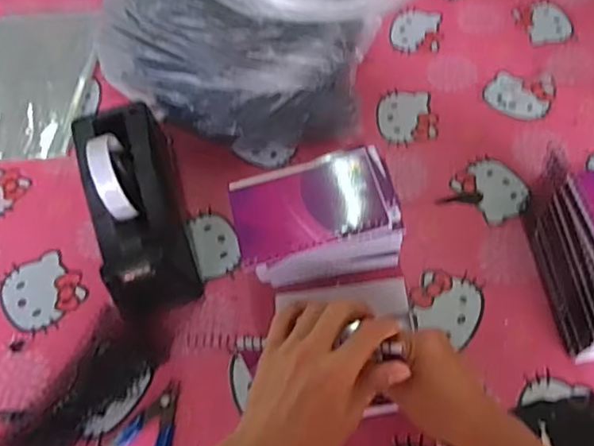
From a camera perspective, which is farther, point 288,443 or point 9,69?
point 9,69

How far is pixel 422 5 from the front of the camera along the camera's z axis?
76.8cm

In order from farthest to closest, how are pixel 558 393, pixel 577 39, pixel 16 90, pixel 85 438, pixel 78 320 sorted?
pixel 16 90, pixel 577 39, pixel 78 320, pixel 85 438, pixel 558 393

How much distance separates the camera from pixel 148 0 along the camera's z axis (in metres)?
0.573

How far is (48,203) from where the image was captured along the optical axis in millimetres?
686

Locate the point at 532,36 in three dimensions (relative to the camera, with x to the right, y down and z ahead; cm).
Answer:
(32.8, -25.8, 70.8)

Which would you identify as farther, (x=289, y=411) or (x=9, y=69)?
(x=9, y=69)

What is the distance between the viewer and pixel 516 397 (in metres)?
0.500

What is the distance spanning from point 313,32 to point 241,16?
0.264 feet

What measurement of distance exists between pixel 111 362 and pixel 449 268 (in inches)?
13.27

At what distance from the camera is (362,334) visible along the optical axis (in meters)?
0.415

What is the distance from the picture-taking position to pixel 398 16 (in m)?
0.764

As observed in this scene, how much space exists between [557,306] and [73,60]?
0.686 m

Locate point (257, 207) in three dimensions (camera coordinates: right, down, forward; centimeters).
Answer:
(-3.2, -1.5, 50.5)

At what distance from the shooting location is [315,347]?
0.411 m

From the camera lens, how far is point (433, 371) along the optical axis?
0.434 metres

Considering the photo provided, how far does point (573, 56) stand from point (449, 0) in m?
0.202

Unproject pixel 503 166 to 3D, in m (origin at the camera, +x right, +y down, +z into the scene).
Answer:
(0.242, -0.065, 0.613)

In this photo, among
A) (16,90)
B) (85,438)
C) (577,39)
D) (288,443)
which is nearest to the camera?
(288,443)

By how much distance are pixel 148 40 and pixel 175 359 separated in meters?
0.325

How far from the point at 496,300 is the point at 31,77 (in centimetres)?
65.8

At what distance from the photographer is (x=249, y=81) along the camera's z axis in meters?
0.601

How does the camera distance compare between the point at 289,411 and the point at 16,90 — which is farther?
the point at 16,90
